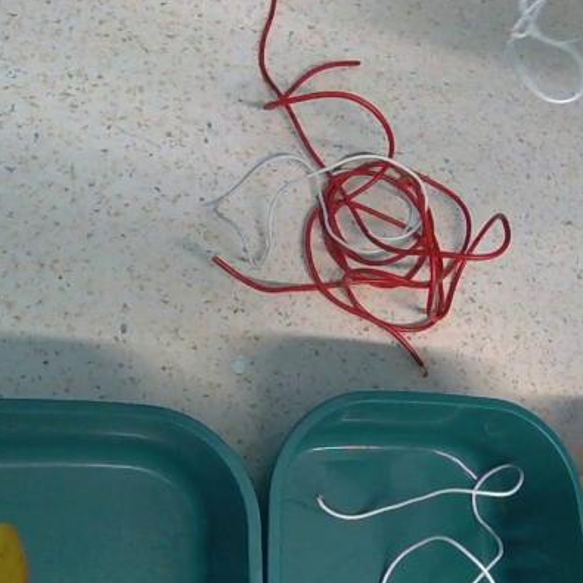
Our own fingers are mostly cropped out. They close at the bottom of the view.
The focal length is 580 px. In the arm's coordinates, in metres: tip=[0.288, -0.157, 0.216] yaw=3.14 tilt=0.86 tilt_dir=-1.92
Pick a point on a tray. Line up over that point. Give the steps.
Tray: at (129, 501)
Where the gripper would land: (156, 547)
Offset right in the image ≈ -0.015 m
Offset up in the image ≈ 0.021 m
Image right, in the arm's axes = (cos(yaw), sin(yaw)) = (cos(3.14), sin(3.14)) = (-1.000, 0.002)
Image up, in the arm's axes = (-sin(yaw), cos(yaw)) = (-0.002, -1.000)
Move = offset right * image right + offset up * image up = -0.015 * (-1.000, 0.002) + 0.021 * (-0.002, -1.000) = (0.015, -0.021) m
New position = tip + move = (0.288, -0.157) + (0.015, -0.021) = (0.303, -0.178) m
Distance to move = sqrt(0.015^2 + (-0.021)^2) = 0.026 m
Lined up before moving (within 0.02 m)? 0.026 >= 0.02, so no
